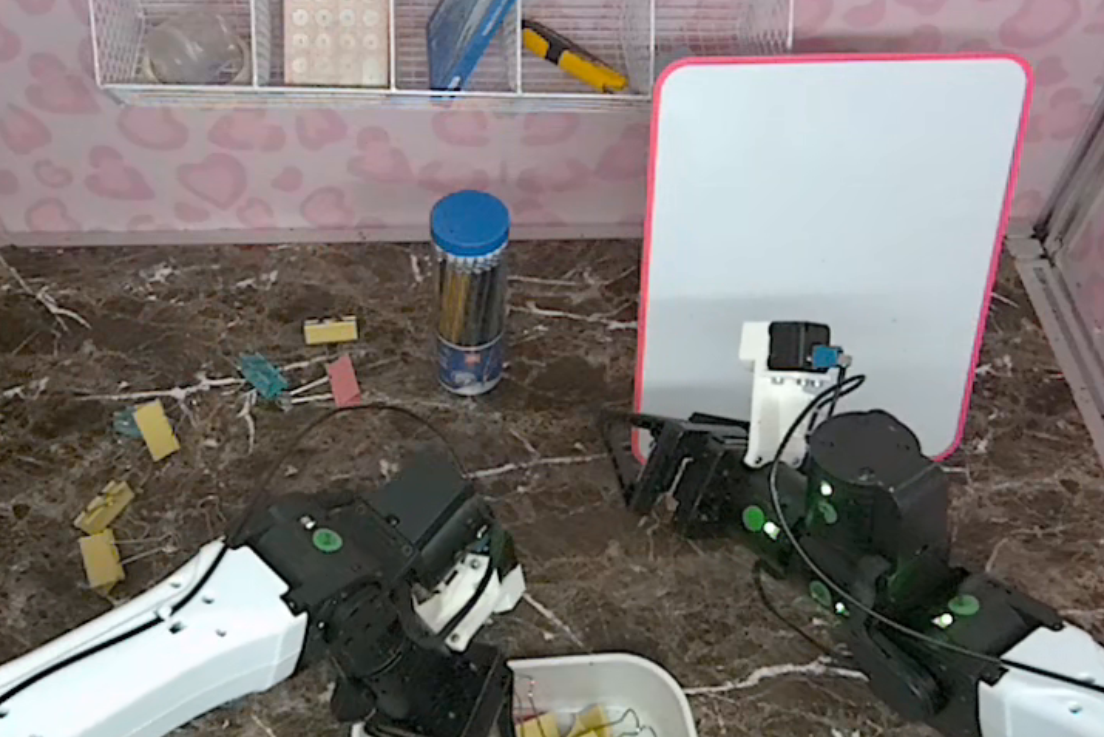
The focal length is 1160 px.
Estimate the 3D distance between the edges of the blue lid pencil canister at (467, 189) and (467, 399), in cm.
21.7
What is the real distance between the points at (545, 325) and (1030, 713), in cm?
66.0
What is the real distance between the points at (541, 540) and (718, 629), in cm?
16.4
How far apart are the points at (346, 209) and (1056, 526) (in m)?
0.752
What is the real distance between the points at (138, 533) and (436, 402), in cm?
29.4
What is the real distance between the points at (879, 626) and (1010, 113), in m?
0.438
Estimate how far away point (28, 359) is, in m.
1.135
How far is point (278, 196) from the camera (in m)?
1.233
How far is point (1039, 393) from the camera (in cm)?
110.2
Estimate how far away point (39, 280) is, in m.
1.208
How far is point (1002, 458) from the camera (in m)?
1.050
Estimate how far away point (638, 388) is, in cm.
95.4
